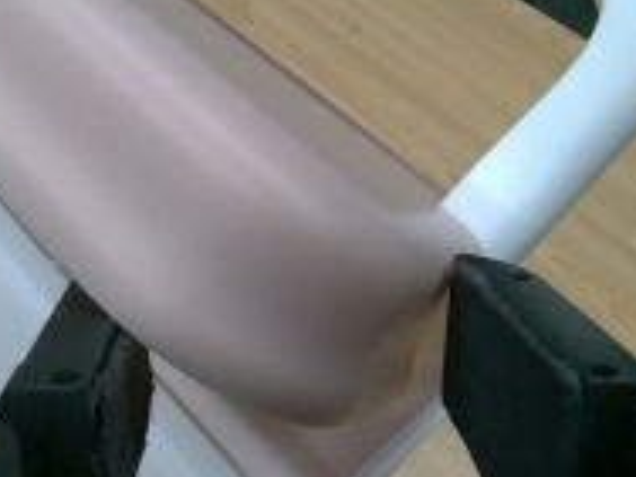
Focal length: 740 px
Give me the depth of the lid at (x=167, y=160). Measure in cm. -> 8.5cm.
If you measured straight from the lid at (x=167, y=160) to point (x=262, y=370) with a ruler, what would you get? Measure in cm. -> 2.7cm.
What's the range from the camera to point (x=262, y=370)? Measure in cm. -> 8.7cm.
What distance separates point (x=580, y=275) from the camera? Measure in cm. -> 41.4cm.
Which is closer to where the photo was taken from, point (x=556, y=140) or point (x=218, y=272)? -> Point (x=218, y=272).
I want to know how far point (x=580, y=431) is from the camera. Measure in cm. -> 7.3cm.
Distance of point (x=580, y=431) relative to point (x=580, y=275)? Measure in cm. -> 35.9cm.
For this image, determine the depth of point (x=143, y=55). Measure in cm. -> 8.8cm.
